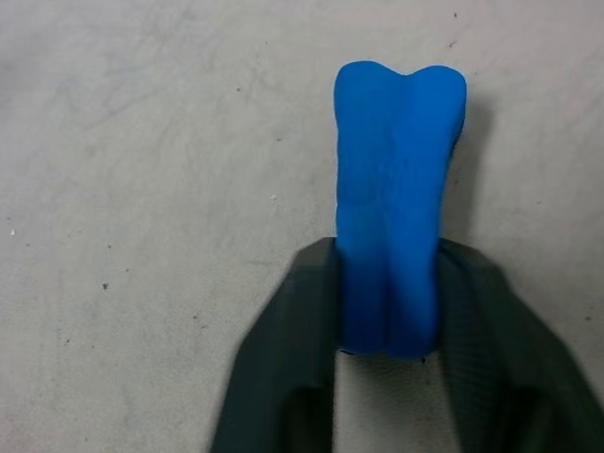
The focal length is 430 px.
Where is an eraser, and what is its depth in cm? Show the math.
Position in the image: (395, 218)
Edges: (384, 350), (401, 75)
Span in pixels = sqrt((401 - 384)^2 + (350 - 75)^2) = 276 px
Real span: about 6.4 cm
Depth = focal length * real span / span in pixels = 430 * 6.4 / 276 = 10.0 cm
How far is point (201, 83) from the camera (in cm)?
13.7
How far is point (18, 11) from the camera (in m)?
0.154
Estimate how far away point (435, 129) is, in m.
0.098
